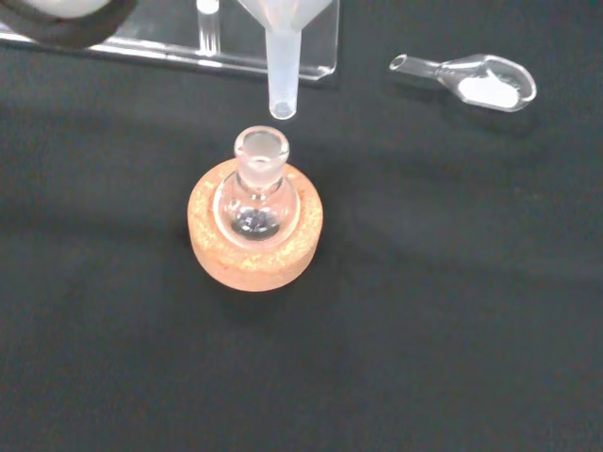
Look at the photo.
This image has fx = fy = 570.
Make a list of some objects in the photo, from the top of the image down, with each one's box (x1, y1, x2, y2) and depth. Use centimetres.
1. clear plastic tray: [0, 0, 340, 81], 42.5 cm
2. glass weighing funnel: [389, 54, 537, 112], 42.2 cm
3. glass round-bottom flask: [213, 126, 300, 250], 31.3 cm

